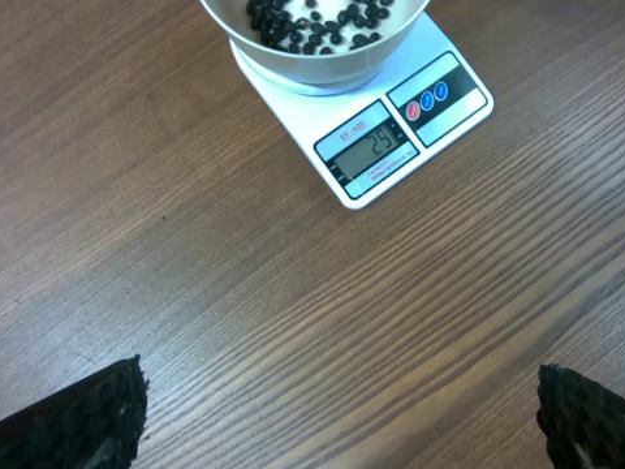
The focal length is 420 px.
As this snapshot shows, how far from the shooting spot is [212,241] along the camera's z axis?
13.62 inches

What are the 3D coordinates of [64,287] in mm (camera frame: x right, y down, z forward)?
(-194, 42, 349)

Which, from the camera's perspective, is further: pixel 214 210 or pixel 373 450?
pixel 214 210

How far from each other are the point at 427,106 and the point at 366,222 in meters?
0.105

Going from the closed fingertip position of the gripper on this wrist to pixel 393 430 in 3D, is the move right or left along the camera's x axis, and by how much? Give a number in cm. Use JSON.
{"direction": "right", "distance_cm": 5.3}

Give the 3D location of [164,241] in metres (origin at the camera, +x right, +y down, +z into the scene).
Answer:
(-0.117, 0.006, 0.349)

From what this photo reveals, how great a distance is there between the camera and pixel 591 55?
0.347 metres

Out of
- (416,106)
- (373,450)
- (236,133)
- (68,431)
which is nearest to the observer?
(68,431)

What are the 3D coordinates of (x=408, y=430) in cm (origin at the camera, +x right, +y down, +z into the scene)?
(7.2, 14.7, 30.9)

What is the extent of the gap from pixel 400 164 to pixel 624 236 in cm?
19.2

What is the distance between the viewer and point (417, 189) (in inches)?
13.36

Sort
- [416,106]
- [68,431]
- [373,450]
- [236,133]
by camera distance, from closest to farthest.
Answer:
1. [68,431]
2. [373,450]
3. [416,106]
4. [236,133]

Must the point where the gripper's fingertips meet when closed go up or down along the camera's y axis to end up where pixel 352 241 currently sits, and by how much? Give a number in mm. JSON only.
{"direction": "up", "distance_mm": 28}

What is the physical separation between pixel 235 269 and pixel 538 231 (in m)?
0.245

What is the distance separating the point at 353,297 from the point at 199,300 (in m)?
0.120

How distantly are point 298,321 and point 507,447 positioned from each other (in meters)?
0.183

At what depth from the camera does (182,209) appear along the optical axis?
35.3 cm

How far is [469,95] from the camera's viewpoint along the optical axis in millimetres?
331

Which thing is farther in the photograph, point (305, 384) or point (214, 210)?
point (214, 210)

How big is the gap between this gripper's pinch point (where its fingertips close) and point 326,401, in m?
0.241

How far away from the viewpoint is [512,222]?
1.078ft

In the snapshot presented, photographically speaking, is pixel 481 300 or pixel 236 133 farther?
pixel 236 133

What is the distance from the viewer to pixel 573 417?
3.19 inches

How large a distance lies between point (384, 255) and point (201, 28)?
25.6 cm

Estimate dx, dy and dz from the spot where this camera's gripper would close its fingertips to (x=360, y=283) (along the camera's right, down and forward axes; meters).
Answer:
(0.030, 0.004, 0.236)

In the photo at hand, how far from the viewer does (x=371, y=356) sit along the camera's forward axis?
320mm

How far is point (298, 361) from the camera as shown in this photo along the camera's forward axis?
12.77 inches
